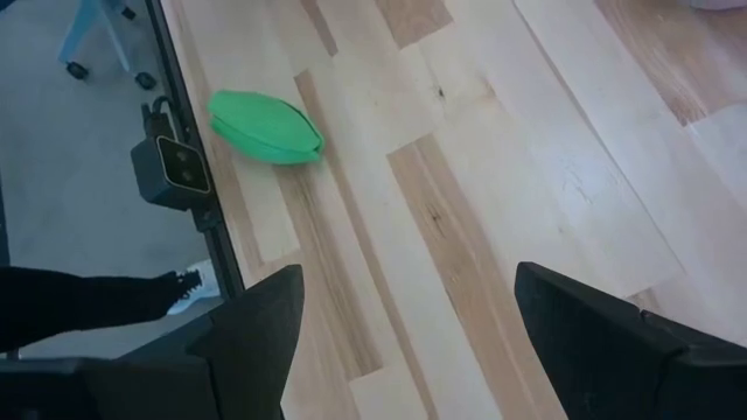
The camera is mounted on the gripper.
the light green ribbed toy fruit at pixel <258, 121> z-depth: 27 cm.
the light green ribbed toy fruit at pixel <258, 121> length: 9 cm.
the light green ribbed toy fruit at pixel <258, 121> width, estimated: 5 cm.
